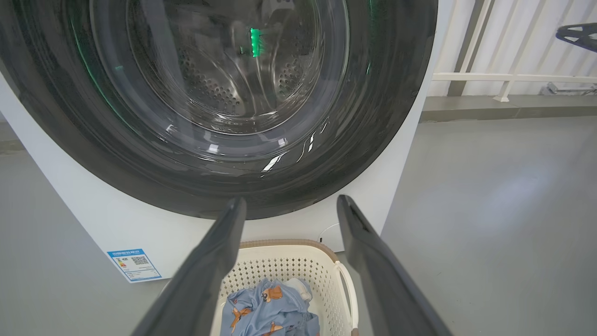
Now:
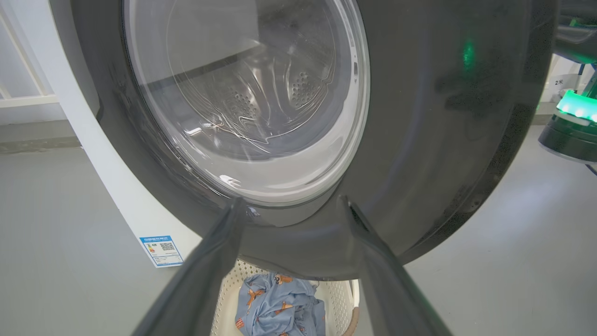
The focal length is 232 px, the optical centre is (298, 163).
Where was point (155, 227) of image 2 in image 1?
[125, 239]
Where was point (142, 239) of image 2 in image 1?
[110, 253]
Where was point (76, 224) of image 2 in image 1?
[42, 234]
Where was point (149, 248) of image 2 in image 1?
[119, 263]
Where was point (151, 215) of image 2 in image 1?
[118, 227]
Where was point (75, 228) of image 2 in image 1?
[42, 239]
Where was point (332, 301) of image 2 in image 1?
[327, 316]
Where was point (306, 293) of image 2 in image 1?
[298, 310]
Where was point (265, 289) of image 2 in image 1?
[251, 307]
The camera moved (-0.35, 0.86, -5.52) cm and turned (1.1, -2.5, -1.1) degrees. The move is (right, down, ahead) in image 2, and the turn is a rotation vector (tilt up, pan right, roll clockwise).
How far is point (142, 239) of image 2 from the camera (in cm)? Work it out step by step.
Same point in image 1: (110, 253)
Lens distortion: too large to triangulate
Depth ≈ 49.4 cm
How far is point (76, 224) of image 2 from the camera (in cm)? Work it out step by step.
Same point in image 1: (42, 234)
Lens distortion: too large to triangulate
Depth ≈ 69.8 cm
